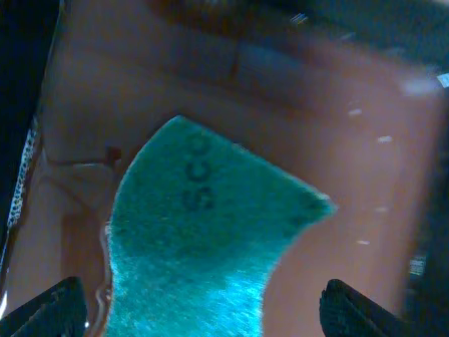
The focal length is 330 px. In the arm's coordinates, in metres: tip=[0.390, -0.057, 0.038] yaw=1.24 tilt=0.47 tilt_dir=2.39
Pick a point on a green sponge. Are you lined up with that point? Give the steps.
Green sponge: at (213, 211)
Spot straight below the gripper: (191, 277)
Error right in the image ~ 0.008 m
Error up in the image ~ 0.023 m
Image right, in the arm's axes = (cos(yaw), sin(yaw)) = (cos(1.24), sin(1.24)) = (0.325, 0.946)
Image up, in the arm's axes = (-sin(yaw), cos(yaw)) = (-0.946, 0.325)
Move = error right * image right + error up * image up = 0.008 * (0.325, 0.946) + 0.023 * (-0.946, 0.325) = (-0.019, 0.015) m
New position = tip + move = (0.390, -0.057) + (-0.019, 0.015) = (0.371, -0.042) m
Length of the move = sqrt((-0.019)**2 + 0.015**2) = 0.024 m
Lined up (within 0.02 m)? 0.024 >= 0.02, so no
